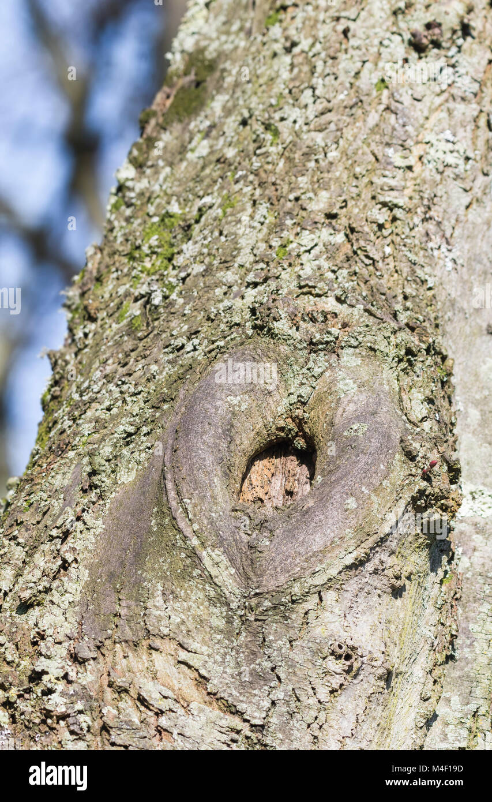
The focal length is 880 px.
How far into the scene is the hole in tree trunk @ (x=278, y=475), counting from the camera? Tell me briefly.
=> Maybe 710 mm.
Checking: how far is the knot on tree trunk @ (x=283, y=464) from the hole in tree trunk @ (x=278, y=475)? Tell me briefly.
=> About 10 mm apart.
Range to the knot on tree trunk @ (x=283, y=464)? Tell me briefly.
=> 712 mm, roughly.
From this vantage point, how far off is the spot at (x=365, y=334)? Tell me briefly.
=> Roughly 702 mm from the viewpoint.
